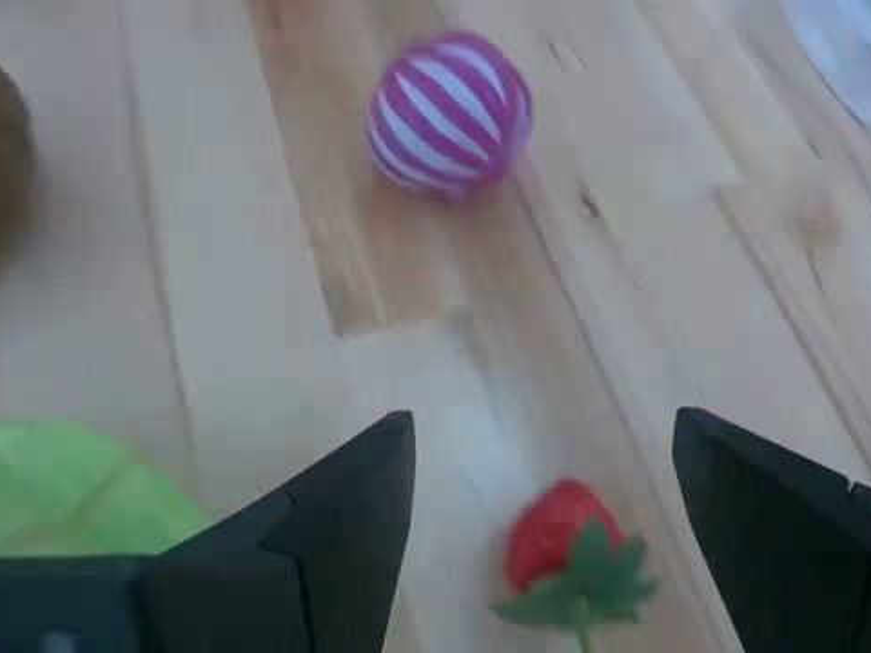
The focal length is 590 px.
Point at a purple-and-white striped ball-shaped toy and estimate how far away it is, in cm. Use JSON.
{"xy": [449, 118], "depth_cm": 17.1}
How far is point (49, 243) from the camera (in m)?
0.175
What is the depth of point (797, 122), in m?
0.266
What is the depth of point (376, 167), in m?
0.210
